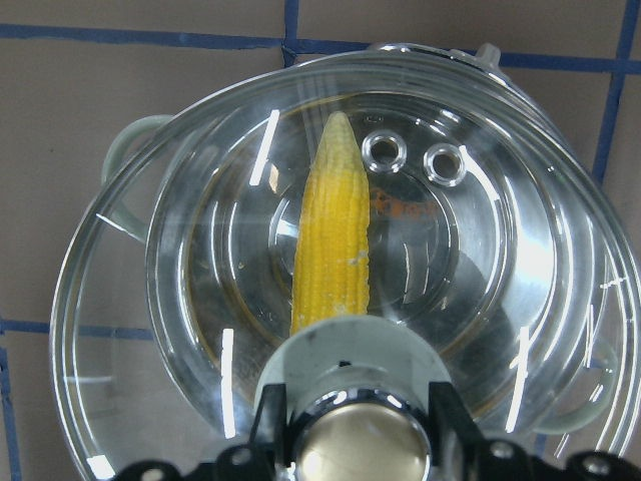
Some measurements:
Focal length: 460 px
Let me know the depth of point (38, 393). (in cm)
about 41.6cm

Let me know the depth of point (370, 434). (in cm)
about 13.0cm

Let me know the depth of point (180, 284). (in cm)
about 23.2cm

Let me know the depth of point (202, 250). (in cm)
about 23.6cm

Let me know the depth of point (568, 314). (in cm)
about 21.9cm

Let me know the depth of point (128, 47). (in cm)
about 34.2cm

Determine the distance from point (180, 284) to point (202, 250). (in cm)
about 2.0cm

